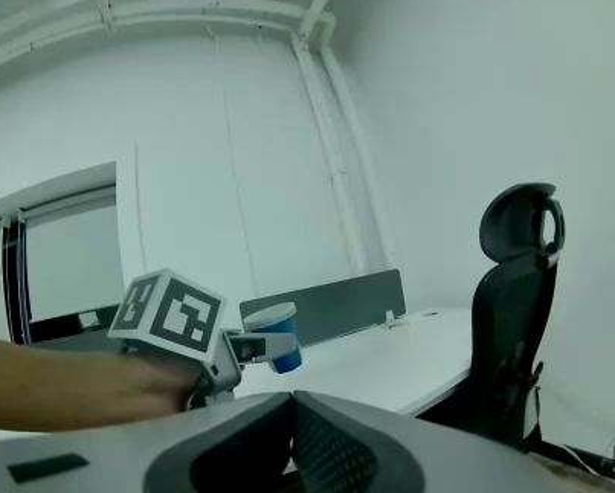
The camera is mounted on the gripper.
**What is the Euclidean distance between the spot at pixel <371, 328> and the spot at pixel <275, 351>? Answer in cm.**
89.9 centimetres

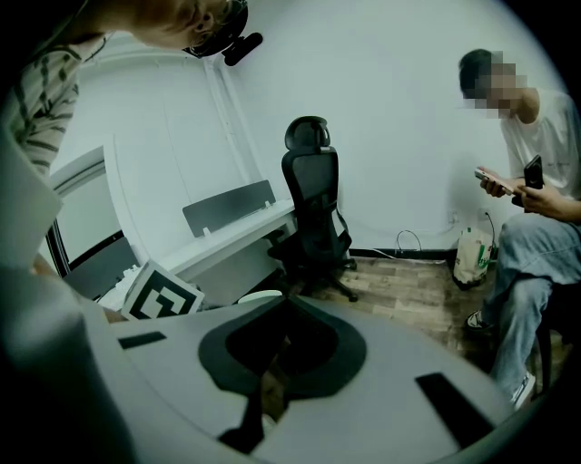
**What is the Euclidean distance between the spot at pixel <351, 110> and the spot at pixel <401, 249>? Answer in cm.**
116.3 centimetres

